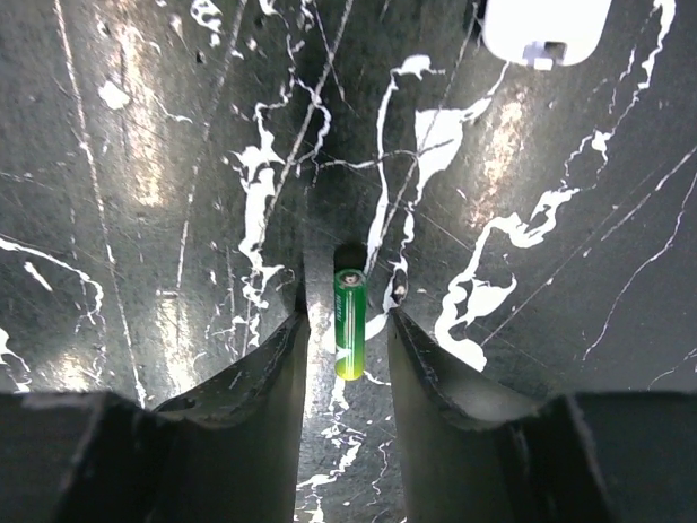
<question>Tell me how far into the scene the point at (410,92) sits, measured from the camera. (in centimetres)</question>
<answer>10.9 cm.</answer>
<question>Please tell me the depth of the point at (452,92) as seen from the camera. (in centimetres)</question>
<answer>10.9 cm.</answer>
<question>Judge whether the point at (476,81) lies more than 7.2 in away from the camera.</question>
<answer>No.</answer>
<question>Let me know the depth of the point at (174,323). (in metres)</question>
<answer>0.148 m.</answer>
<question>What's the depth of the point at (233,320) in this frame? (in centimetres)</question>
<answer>14.9 cm.</answer>
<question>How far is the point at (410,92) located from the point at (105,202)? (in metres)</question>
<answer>0.086 m.</answer>
